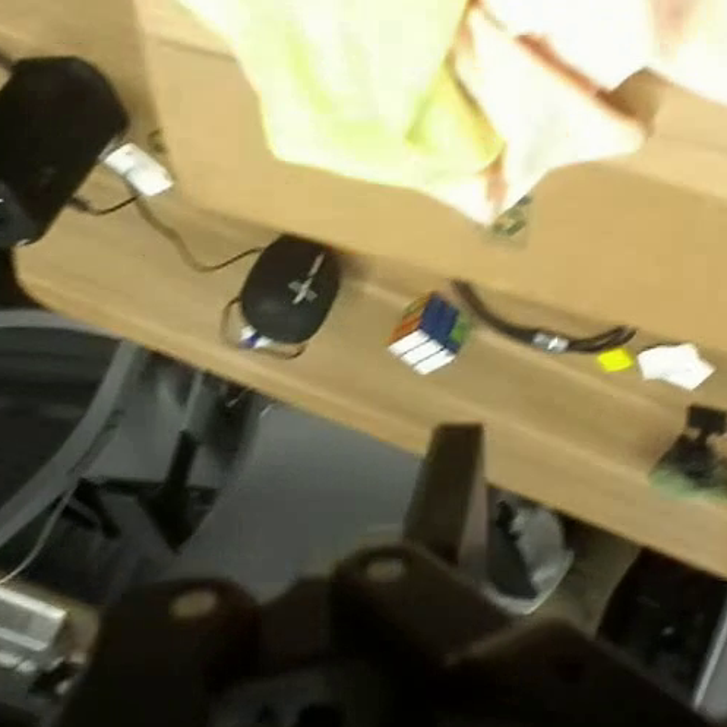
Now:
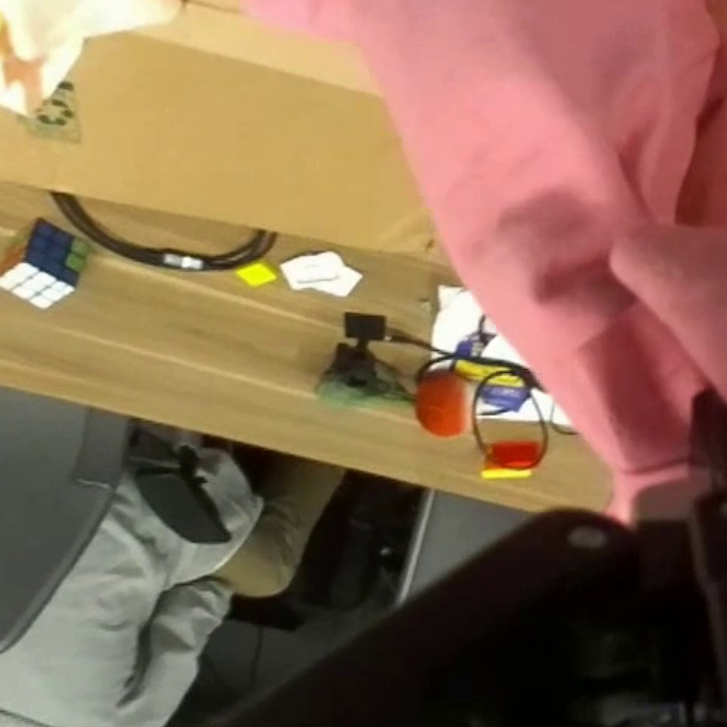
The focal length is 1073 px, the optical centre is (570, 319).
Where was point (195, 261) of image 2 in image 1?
[561, 342]
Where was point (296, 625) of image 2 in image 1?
hidden
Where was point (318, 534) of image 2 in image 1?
[614, 601]
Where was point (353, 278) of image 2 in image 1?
[703, 373]
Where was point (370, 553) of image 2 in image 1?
[655, 630]
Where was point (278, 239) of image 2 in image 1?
[643, 331]
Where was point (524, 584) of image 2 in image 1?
on the gripper
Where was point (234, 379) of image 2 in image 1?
[574, 454]
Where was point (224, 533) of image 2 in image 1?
[530, 584]
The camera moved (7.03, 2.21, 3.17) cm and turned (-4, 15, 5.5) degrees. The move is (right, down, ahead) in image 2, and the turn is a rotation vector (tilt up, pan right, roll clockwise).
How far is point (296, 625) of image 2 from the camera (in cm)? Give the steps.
Match in image 1: hidden, so can't triangulate
Estimated depth: about 319.3 cm
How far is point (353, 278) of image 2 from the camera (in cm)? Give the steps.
Match in image 1: (703, 373)
Lens distortion: small
Without the rotation = (703, 373) rotated by (4, -15, -5.5) degrees = (422, 298)
Disparity in x = 422 - 353 = 69 px
Pixels from centre = 422 - 570 = -148 px
Depth = (focal length * move right - pixels from centre * move ahead) / disparity = (1073 * 7.03 - (-148) * 3.17) / 69 = (7543.19 - (-469.16)) / 69 = 8012.35 / 69 = 116.1 cm
